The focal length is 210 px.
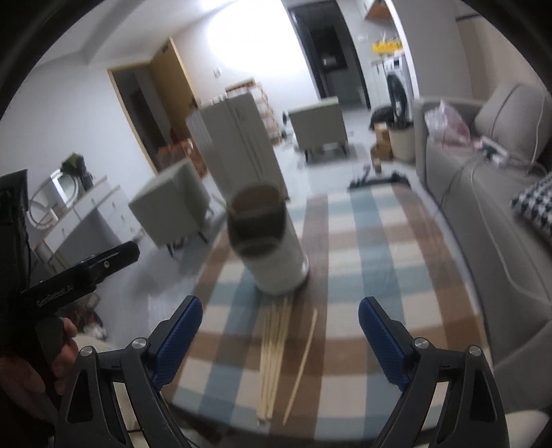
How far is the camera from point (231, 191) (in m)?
1.163

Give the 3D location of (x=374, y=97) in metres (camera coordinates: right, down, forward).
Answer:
(1.403, -2.164, 2.470)

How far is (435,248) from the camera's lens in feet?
1.121

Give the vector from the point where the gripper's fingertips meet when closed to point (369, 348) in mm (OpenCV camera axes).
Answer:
(127, 122, 132)

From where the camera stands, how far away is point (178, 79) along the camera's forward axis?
1.917 m

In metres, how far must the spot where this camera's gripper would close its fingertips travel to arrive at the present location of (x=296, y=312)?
0.241

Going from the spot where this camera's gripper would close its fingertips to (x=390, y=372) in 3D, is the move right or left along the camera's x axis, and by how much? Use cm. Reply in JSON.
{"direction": "right", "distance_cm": 4.5}

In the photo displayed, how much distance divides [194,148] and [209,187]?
750 mm

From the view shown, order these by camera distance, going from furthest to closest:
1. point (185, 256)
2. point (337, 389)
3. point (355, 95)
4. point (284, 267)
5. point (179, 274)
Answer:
point (355, 95), point (185, 256), point (179, 274), point (284, 267), point (337, 389)

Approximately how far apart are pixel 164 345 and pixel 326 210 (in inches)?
20.42

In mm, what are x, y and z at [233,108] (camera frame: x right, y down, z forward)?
(-228, -617, 845)

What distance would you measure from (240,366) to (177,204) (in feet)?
3.273

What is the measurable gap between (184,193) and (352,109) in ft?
11.786

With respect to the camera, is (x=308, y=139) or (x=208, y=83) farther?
(x=208, y=83)

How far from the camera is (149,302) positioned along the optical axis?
1.016m

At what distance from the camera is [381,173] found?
125.0cm

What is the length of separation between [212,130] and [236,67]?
2.144 meters

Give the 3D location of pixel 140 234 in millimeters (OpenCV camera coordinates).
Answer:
(-1374, -52, 1746)

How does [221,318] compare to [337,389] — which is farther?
[221,318]

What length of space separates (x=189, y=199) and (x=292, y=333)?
107.1 cm

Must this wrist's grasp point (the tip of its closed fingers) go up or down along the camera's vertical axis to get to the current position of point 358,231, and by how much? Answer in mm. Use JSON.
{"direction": "up", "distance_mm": 55}

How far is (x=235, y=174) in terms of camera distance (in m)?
1.027

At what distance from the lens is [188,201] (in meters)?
1.126

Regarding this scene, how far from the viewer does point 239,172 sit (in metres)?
1.030

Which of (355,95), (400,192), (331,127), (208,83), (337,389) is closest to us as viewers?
(337,389)

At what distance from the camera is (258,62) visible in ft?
6.584
